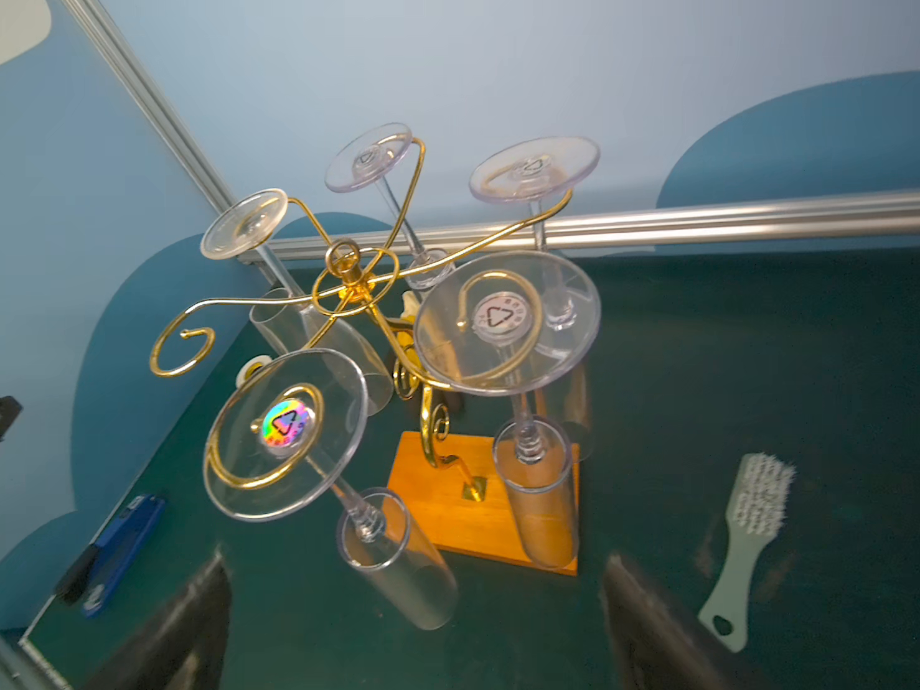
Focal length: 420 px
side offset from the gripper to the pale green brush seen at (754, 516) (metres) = right by 0.30
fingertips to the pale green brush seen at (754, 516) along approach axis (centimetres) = 19
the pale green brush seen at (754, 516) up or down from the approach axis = down
